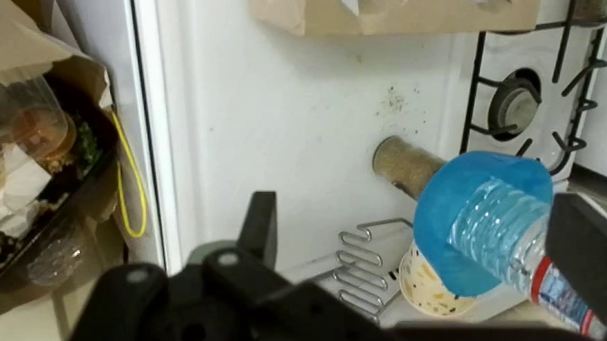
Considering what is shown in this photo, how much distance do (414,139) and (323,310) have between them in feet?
1.349

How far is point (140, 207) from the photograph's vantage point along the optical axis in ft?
1.599

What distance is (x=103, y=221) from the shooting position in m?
0.590

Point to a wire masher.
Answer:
[362,259]

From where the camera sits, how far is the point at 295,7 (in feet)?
0.955

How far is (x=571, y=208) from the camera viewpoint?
0.471ft

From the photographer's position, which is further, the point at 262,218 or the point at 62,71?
the point at 62,71

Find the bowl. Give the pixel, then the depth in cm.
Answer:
(446, 193), 37.0 cm

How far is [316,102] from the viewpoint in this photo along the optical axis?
0.407 m

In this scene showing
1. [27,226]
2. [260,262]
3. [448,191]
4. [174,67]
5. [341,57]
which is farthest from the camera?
[27,226]

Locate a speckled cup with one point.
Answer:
[425, 287]

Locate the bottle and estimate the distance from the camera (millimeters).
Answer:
(497, 234), 341 millimeters

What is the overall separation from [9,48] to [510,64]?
0.505 m

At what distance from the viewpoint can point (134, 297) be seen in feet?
0.332

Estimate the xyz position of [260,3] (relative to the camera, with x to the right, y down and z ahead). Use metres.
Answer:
(-0.028, -0.110, 0.329)

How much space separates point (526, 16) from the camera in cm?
38.0

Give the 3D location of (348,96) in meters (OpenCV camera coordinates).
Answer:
(0.038, -0.062, 0.421)

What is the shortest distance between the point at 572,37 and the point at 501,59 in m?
0.119

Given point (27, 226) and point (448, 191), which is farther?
point (27, 226)

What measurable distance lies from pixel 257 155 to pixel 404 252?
228mm

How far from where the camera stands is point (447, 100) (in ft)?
1.601
